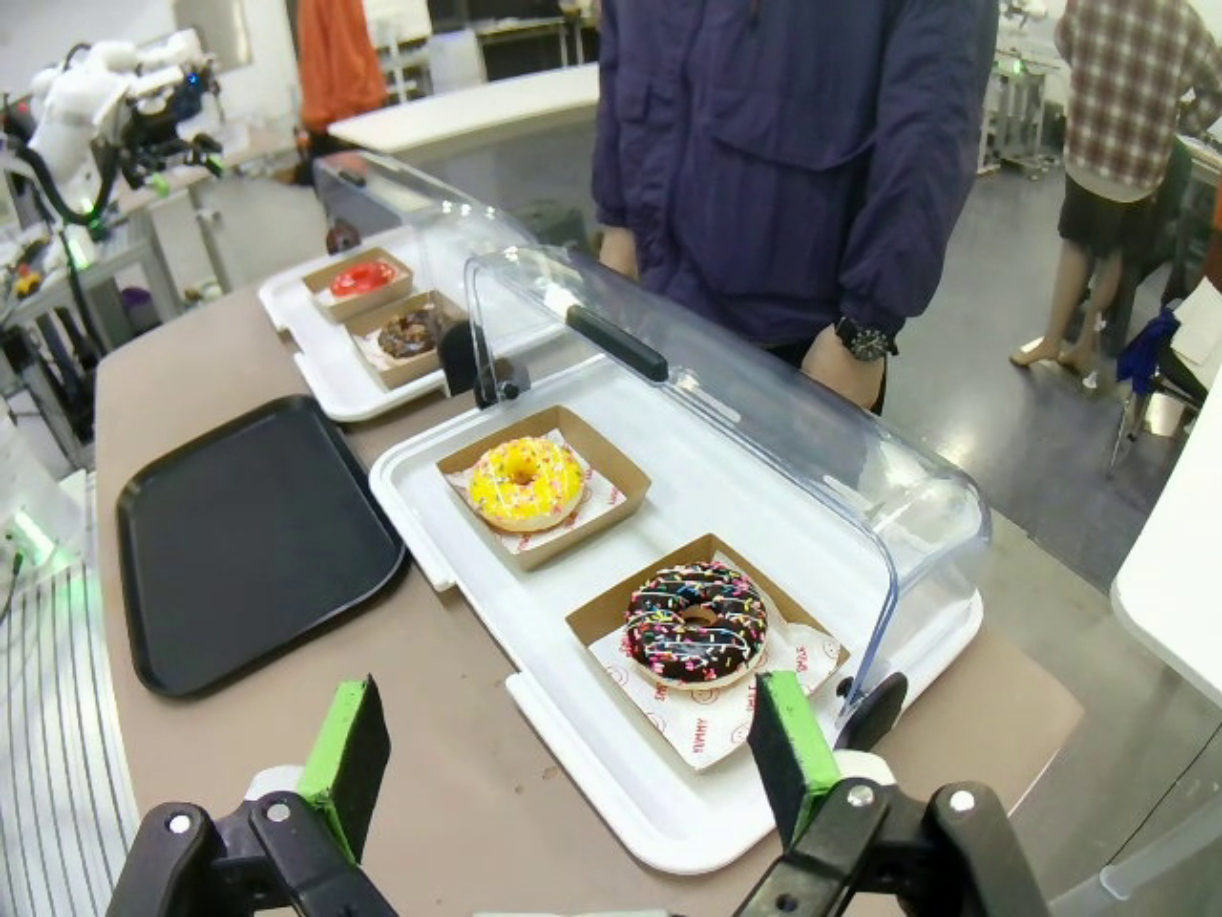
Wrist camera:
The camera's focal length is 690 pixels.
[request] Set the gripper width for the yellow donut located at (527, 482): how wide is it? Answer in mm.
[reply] Best guess: 92 mm.
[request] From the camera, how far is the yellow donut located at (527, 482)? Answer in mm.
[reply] Maybe 559 mm.
